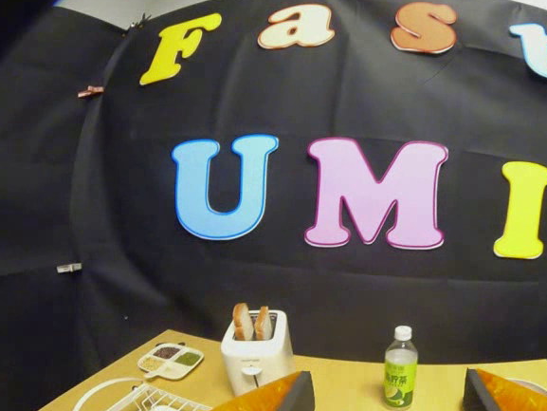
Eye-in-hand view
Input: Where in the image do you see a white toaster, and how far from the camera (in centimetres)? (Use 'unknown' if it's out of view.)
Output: (257, 358), 48.5cm
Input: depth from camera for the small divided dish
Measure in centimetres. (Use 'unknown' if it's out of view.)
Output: 67.8cm.
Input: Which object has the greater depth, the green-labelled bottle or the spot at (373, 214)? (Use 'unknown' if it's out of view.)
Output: The spot at (373, 214).
